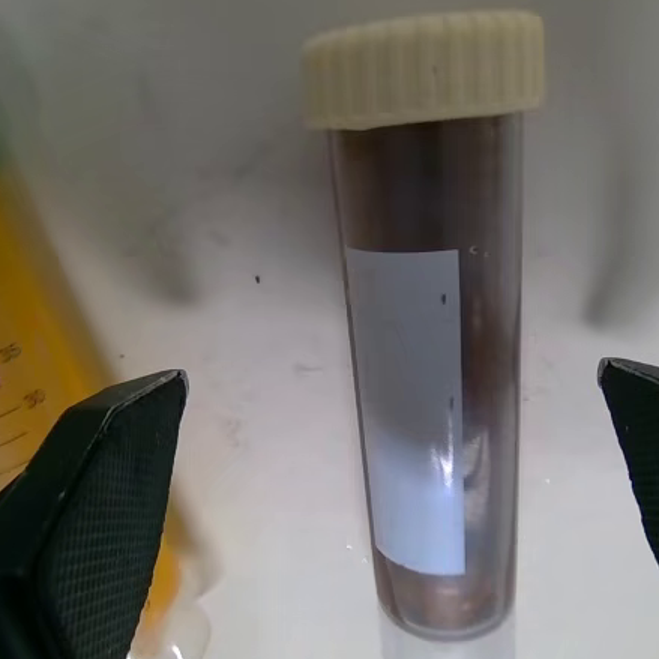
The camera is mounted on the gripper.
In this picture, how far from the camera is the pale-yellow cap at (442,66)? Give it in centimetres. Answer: 7.0 centimetres
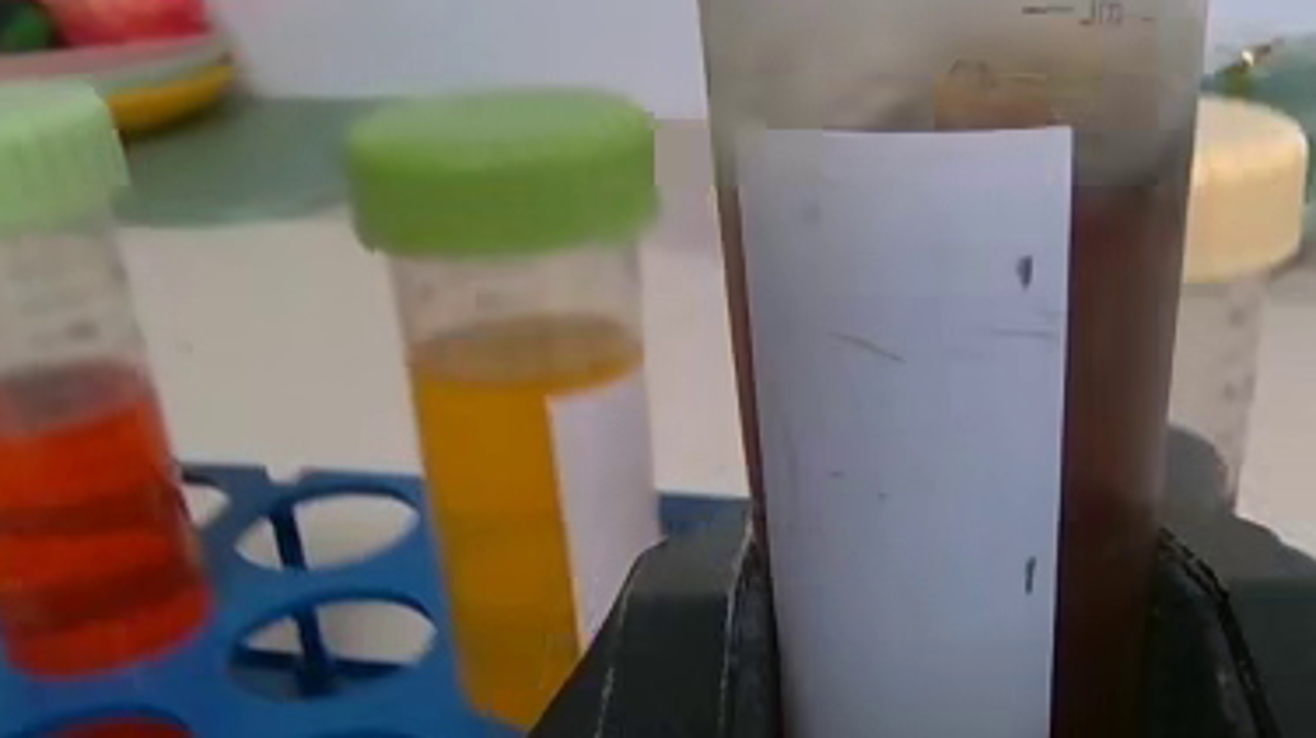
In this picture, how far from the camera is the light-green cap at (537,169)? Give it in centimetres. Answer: 16.2 centimetres
